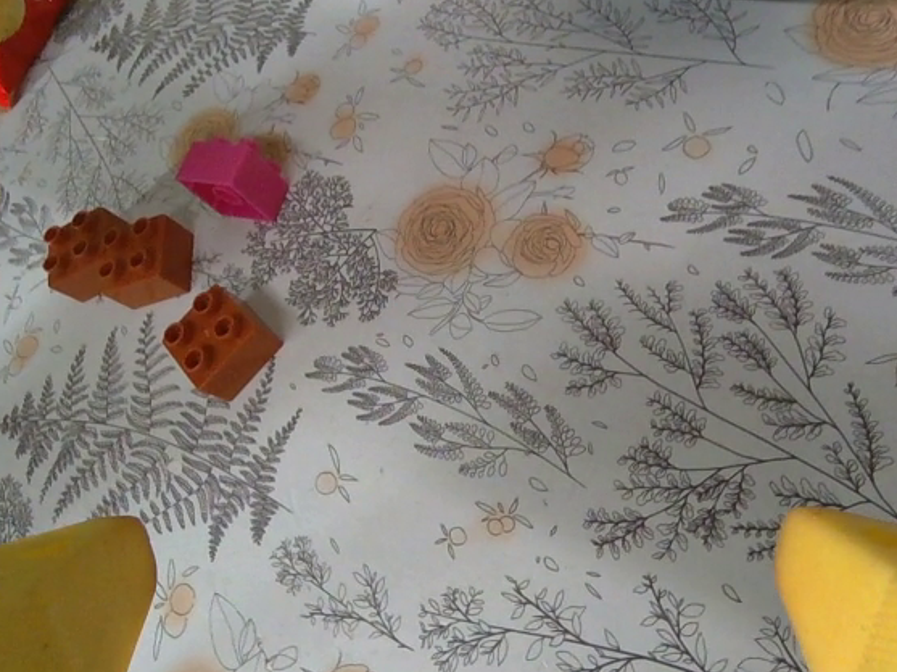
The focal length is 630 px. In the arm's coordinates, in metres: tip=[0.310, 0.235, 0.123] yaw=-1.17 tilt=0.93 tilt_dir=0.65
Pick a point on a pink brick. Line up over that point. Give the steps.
Pink brick: at (229, 176)
Spot straight below the gripper: (578, 576)
Gap right in the image ≈ -0.119 m
Gap up in the image ≈ 0.150 m
Image right, in the arm's axes = (cos(yaw), sin(yaw)) = (cos(-1.17), sin(-1.17)) = (0.390, -0.921)
Image up, in the arm's axes = (-sin(yaw), cos(yaw)) = (0.921, 0.390)
Move = gap right * image right + gap up * image up = -0.119 * (0.390, -0.921) + 0.150 * (0.921, 0.390) = (0.092, 0.168) m
Goal = tip + move = (0.310, 0.235) + (0.092, 0.168) = (0.402, 0.403) m
Distance to move = sqrt(0.092^2 + 0.168^2) = 0.192 m
Already lined up (within 0.02 m)? 0.192 >= 0.02, so no
